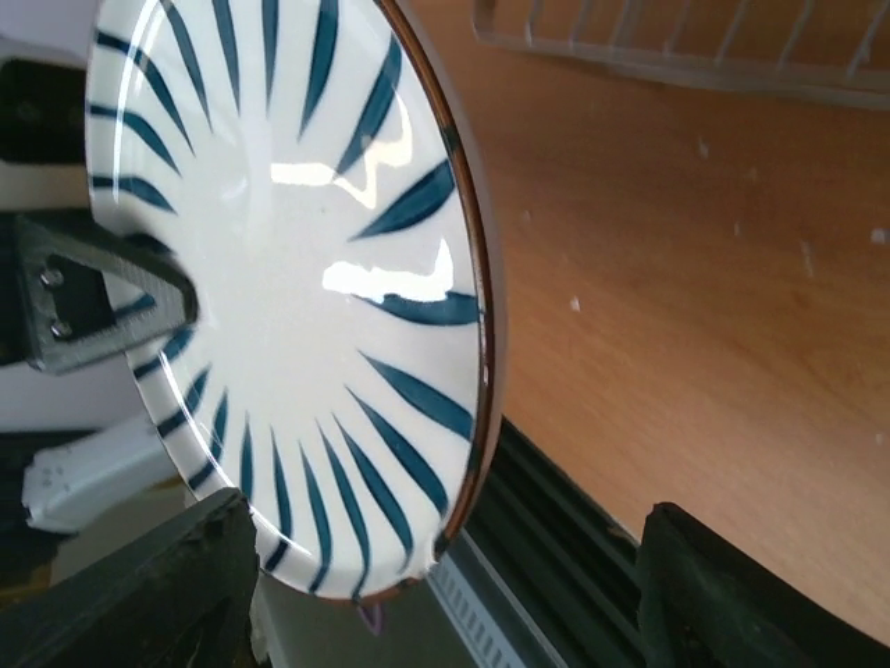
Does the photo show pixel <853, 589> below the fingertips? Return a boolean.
true
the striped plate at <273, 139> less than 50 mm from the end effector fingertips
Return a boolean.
false
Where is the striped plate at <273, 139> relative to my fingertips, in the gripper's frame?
51 mm left, 50 mm up and 89 mm forward
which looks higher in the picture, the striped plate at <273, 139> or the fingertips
the striped plate at <273, 139>
